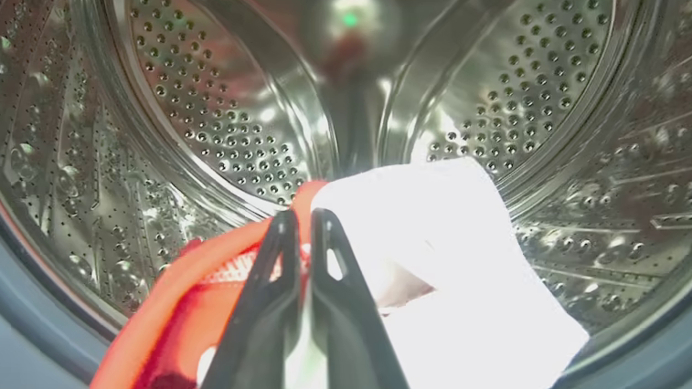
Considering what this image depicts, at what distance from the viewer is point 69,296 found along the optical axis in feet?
0.71

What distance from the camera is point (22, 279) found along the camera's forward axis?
7.90 inches

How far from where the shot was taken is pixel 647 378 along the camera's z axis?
0.516 ft

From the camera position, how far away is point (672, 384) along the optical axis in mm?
150

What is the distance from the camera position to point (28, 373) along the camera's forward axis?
186 mm
